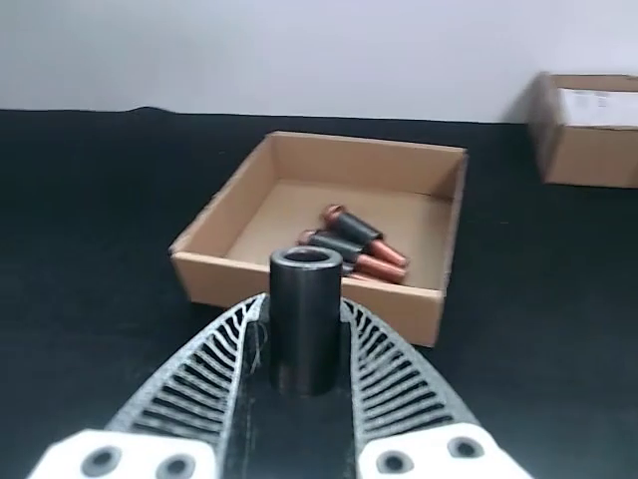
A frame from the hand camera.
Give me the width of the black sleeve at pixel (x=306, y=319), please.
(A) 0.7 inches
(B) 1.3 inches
A
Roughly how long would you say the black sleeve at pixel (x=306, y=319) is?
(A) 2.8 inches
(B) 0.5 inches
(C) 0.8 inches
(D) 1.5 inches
D
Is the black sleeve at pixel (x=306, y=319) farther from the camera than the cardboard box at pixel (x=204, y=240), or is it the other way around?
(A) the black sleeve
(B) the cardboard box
B
